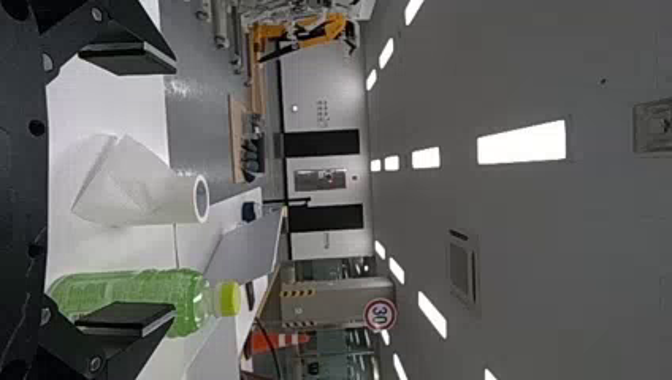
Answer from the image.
farther from lens, the spot at pixel (148, 201) or the spot at pixel (355, 149) - the spot at pixel (355, 149)
camera-to-spot at pixel (308, 246) distance - 788 centimetres
the spot at pixel (351, 130) z distance from camera - 819 centimetres
camera depth of the spot at pixel (609, 269) - 186 centimetres
camera-to-spot at pixel (610, 29) distance - 178 centimetres
measured depth of the spot at pixel (343, 209) - 824 centimetres
